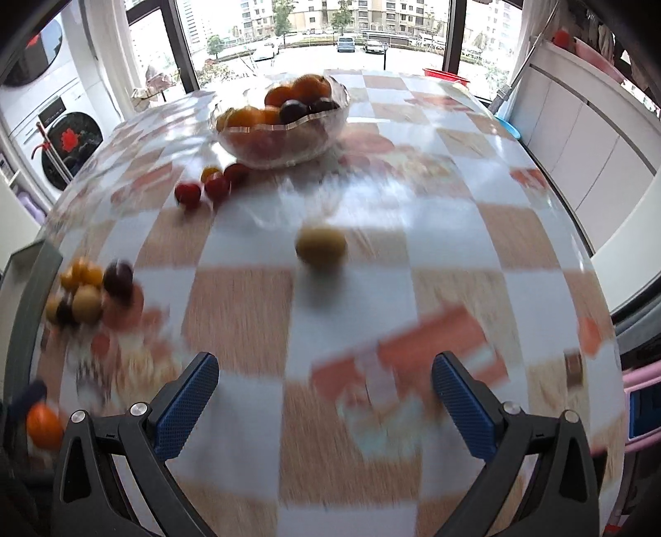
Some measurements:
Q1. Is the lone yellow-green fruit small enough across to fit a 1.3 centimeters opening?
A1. no

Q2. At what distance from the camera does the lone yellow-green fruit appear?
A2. ~13.8 centimeters

